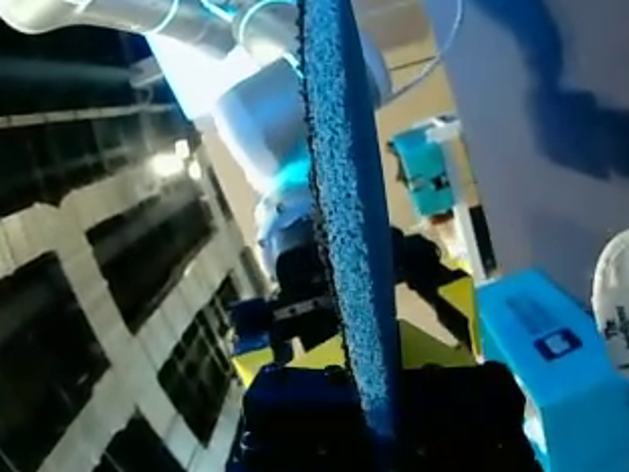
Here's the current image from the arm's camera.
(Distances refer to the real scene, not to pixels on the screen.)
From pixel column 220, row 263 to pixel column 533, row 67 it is 6.92 m.
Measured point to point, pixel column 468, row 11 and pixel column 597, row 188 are 0.39 m apart.
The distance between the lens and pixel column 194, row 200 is 6.84 m.
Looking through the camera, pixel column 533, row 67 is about 0.45 m away.
